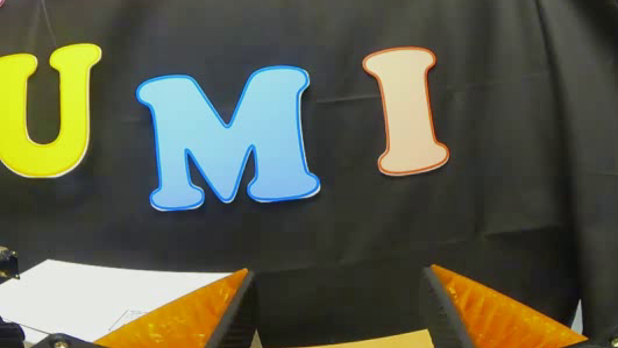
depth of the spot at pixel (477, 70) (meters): 0.71
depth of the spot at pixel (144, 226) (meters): 0.68
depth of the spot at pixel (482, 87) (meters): 0.71
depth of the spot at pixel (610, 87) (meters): 0.48
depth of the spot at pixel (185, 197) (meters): 0.69
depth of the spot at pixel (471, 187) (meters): 0.74
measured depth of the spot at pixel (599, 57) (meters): 0.49
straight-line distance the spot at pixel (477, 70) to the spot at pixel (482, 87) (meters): 0.04
